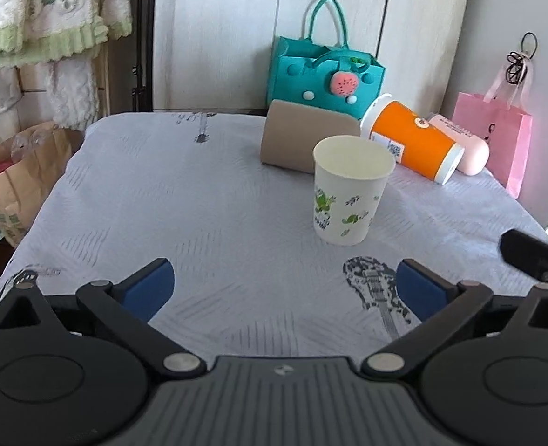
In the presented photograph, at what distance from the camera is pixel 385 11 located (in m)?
0.887

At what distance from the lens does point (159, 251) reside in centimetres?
26.5

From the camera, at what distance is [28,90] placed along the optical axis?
2.970 feet

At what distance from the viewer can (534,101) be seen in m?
0.731

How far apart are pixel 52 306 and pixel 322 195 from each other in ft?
0.734

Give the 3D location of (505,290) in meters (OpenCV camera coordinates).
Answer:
(0.219, 0.072, 0.274)

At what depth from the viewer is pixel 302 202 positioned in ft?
1.134

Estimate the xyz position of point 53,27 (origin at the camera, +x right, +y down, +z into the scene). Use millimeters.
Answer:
(-421, -350, 477)

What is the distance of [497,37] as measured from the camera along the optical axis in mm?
841

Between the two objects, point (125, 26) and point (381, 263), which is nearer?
point (381, 263)

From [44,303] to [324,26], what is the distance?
101.5cm

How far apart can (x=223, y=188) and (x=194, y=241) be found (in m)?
0.085

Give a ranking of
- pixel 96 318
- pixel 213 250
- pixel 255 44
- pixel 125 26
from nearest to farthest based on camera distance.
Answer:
pixel 96 318 → pixel 213 250 → pixel 125 26 → pixel 255 44

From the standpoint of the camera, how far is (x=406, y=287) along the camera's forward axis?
128 millimetres

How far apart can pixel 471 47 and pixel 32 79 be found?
5.026ft

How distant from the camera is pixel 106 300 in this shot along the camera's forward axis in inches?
3.34

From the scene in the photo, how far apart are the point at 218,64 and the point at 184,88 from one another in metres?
0.121

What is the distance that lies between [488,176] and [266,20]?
2.352 ft

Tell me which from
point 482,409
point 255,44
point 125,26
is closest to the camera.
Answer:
point 482,409

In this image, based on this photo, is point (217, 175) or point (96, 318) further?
point (217, 175)

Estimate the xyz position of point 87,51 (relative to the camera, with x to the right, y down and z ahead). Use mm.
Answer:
(-415, -362, 614)

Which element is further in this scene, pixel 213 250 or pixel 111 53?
pixel 111 53

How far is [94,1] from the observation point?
593 millimetres
